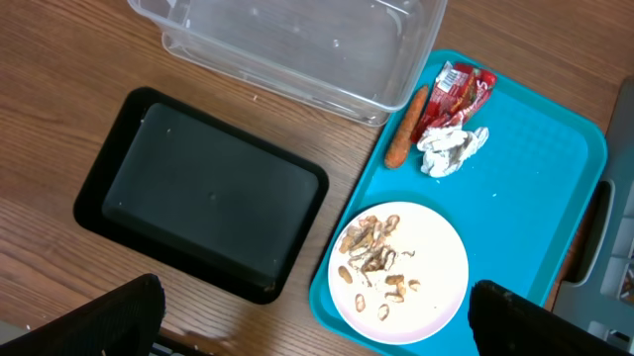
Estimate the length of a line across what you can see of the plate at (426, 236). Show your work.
Real span ≈ 18.5 cm
Opposite edges: (328, 272), (468, 272)
Span in pixels = 468 - 328 = 140 px
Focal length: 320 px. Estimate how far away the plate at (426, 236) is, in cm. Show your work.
Depth = focal length * real span / span in pixels = 320 * 18.5 / 140 = 42.3 cm
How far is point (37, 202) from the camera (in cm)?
41.1
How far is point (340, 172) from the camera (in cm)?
44.0
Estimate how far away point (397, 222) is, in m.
0.431
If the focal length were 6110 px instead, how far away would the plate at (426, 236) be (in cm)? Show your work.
Depth = focal length * real span / span in pixels = 6110 * 18.5 / 140 = 807.4 cm
